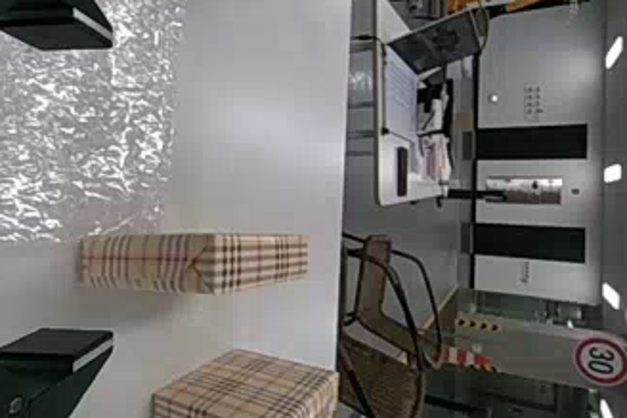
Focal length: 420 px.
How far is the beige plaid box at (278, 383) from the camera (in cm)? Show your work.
True size ≈ 13.1 cm
Edges: (171, 383), (337, 383)
Size in pixels = 337 − 171 = 166 px
Depth = focal length × true size / size in pixels = 420 × 13.1 / 166 = 33.1 cm
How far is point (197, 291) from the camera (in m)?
0.214
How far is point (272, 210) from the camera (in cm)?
45.5
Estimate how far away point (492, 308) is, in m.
9.094
